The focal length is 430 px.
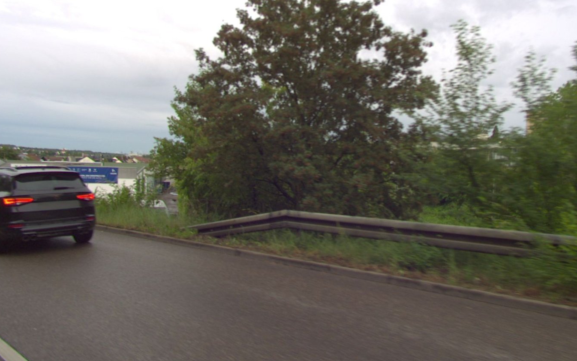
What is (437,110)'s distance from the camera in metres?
7.18

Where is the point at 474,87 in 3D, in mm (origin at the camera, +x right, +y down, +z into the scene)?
(3112, -1513, 7036)

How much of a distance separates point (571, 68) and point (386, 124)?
3.15 m

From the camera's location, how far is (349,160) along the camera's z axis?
33.9ft

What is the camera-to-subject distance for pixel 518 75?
6.27m

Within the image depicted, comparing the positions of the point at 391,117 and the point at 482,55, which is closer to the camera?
the point at 482,55

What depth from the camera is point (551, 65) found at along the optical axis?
6.06 metres

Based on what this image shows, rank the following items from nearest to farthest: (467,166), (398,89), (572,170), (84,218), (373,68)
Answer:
(572,170) < (467,166) < (84,218) < (373,68) < (398,89)

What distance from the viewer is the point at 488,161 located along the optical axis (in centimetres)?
662

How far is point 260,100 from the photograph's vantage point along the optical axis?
29.6 feet

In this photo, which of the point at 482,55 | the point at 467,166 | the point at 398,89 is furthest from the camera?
the point at 398,89

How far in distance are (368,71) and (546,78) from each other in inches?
138

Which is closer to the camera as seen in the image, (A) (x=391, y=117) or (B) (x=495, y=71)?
(B) (x=495, y=71)

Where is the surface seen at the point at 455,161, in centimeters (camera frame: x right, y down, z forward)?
(289, -32, 733)

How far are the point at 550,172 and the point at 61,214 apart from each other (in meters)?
7.54

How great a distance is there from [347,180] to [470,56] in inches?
140

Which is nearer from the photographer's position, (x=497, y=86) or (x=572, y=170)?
(x=572, y=170)

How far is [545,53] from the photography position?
5.99m

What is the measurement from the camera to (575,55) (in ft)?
22.5

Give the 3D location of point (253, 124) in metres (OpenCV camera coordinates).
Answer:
(-0.71, -1.14, 8.84)

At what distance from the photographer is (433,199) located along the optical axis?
1023 cm

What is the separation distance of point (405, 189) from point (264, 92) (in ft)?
13.5

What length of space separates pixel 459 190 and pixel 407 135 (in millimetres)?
3849
